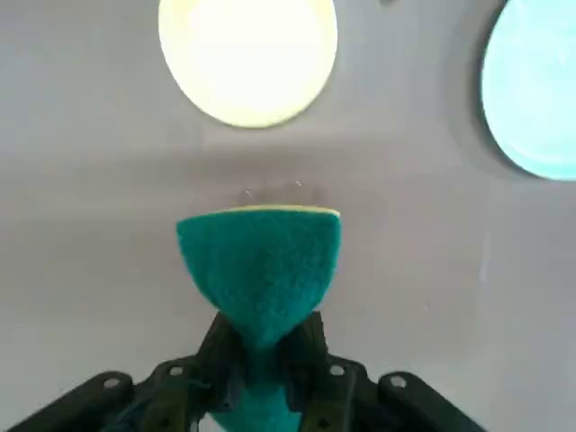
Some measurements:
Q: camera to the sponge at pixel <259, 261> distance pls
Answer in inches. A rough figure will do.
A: 5in.
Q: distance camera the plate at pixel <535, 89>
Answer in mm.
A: 288mm.
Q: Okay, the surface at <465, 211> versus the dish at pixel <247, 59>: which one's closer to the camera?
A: The dish at pixel <247, 59>.
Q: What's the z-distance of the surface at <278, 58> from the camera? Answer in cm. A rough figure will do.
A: 27cm.
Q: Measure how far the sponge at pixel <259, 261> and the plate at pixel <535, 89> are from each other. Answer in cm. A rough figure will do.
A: 30cm.
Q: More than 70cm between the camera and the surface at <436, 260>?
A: No.
